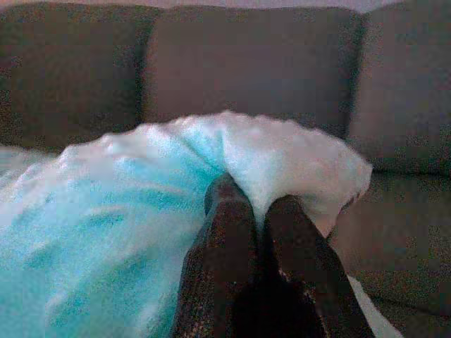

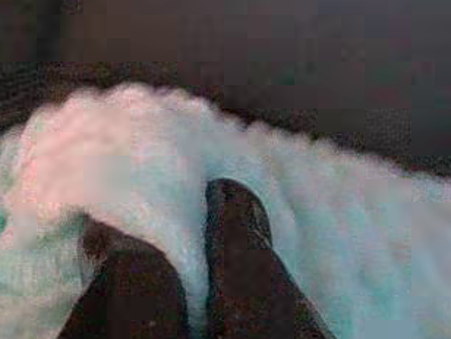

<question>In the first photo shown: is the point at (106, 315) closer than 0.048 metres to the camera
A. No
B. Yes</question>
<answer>A</answer>
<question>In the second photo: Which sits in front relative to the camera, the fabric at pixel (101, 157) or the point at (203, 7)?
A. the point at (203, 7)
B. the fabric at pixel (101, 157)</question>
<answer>B</answer>
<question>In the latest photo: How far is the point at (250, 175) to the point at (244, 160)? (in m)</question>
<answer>0.004 metres</answer>
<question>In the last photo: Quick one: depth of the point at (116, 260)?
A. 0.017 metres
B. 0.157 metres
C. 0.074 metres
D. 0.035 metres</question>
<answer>C</answer>
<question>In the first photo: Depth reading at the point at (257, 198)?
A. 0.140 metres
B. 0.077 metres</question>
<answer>B</answer>
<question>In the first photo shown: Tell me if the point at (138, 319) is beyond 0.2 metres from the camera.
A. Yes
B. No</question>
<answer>B</answer>
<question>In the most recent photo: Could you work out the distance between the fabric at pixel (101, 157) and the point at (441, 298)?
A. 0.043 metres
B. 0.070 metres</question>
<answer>B</answer>
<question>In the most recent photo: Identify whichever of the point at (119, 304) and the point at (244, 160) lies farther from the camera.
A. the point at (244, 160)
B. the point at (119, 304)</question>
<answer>A</answer>
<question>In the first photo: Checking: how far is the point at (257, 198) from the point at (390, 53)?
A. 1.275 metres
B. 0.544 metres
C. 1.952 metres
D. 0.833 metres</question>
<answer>B</answer>
